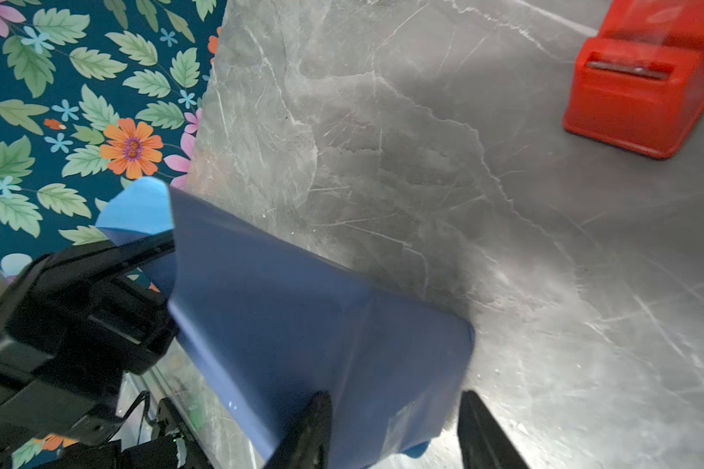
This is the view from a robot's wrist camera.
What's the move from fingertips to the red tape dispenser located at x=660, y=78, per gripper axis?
right: 11.3 centimetres, then up: 9.0 centimetres, then forward: 7.4 centimetres
